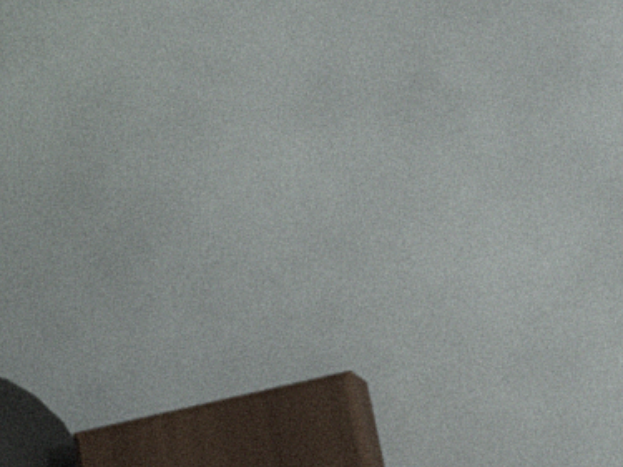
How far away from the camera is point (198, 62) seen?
22.0 cm

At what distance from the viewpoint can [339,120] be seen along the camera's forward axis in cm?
21.3

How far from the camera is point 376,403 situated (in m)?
0.199

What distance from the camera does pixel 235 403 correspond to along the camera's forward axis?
15.6 centimetres

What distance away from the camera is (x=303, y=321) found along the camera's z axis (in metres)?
0.205

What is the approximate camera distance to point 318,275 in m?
0.207

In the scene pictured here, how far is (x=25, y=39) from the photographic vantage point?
0.744 ft

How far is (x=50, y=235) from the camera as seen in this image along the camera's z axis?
21.6 centimetres
